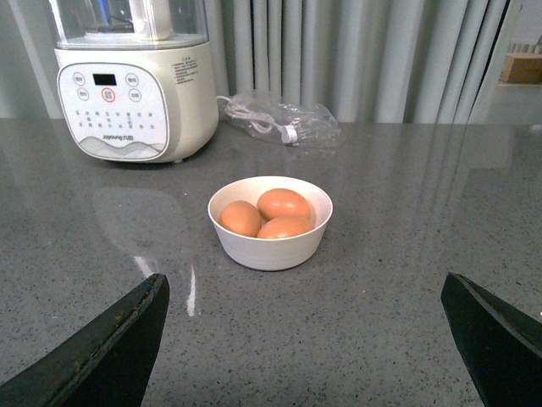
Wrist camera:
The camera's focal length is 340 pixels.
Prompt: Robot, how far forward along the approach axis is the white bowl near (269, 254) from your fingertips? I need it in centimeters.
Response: 15.3 centimeters

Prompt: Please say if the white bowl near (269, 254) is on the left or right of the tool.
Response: left

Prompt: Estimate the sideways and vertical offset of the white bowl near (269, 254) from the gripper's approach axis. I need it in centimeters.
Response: 1.0 centimeters to the left, 10.9 centimeters down

